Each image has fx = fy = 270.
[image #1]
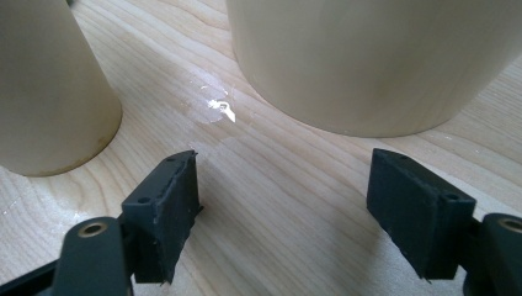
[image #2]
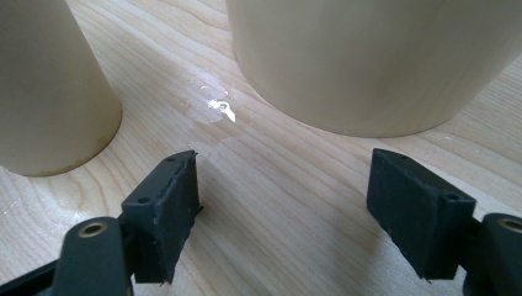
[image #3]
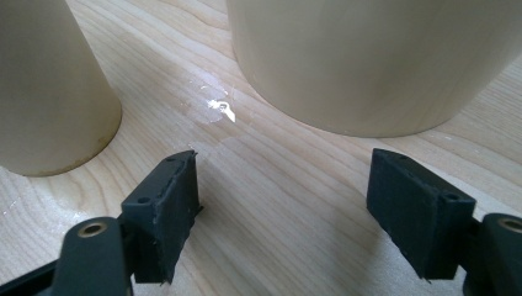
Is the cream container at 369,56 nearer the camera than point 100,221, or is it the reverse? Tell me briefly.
Point 100,221, by the look of it.

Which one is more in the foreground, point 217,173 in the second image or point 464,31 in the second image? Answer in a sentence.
That would be point 464,31 in the second image.

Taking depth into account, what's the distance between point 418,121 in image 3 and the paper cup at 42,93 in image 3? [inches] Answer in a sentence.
I get 5.5 inches.

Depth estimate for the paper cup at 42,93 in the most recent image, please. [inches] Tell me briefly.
Depth: 3.4 inches.

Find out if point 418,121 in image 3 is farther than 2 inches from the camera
Yes.

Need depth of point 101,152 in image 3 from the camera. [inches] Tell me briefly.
About 4.6 inches from the camera.

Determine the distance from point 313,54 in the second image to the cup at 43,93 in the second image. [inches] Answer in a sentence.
It's about 3.6 inches.

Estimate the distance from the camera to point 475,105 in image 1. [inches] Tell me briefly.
5.2 inches.

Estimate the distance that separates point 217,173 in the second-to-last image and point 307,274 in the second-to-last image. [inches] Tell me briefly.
Around 2.0 inches.

